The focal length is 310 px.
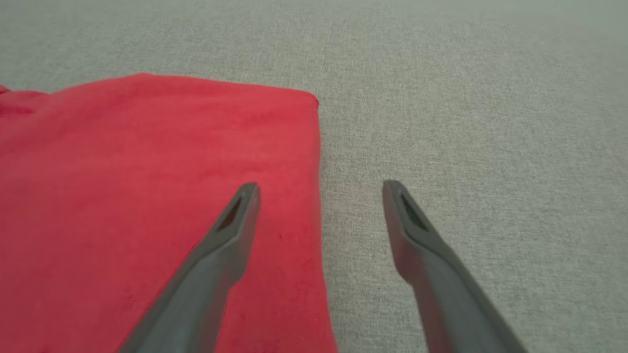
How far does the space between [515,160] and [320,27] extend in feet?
0.606

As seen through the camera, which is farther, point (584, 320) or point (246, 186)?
point (584, 320)

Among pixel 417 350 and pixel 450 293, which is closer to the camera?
pixel 450 293

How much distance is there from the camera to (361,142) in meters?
0.189

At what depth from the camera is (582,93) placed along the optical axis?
23.7 cm

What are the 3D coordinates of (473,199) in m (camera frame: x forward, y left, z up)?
(0.171, -0.088, -0.013)

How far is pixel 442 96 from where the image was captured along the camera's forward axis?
0.218 meters

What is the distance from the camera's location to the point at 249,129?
0.152 metres

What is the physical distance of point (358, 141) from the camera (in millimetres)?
189

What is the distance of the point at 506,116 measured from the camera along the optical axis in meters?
0.211

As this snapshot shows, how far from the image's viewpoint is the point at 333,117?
200 mm

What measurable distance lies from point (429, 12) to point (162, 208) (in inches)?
11.72

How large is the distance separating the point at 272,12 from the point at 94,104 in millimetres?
187

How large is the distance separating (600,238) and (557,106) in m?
0.107

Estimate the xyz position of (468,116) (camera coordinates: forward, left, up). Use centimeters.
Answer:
(20.8, -10.5, 4.1)

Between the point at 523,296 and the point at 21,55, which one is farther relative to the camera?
the point at 21,55

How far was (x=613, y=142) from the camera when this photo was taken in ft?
0.683

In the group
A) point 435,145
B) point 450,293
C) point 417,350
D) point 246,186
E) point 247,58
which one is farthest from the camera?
point 247,58

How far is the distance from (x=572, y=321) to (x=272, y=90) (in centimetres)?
18.5

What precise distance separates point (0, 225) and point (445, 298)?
0.161 m

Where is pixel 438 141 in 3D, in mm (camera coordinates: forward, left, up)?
(193, -78, 22)

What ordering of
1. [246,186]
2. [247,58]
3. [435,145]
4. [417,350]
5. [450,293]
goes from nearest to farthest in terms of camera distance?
1. [450,293]
2. [246,186]
3. [417,350]
4. [435,145]
5. [247,58]

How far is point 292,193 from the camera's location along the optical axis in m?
0.133
